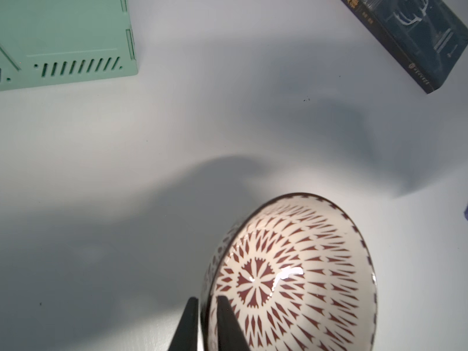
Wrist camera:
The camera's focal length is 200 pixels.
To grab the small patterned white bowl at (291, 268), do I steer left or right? right
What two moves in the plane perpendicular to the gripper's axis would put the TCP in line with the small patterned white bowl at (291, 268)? right by 6.0 cm and down by 2.5 cm
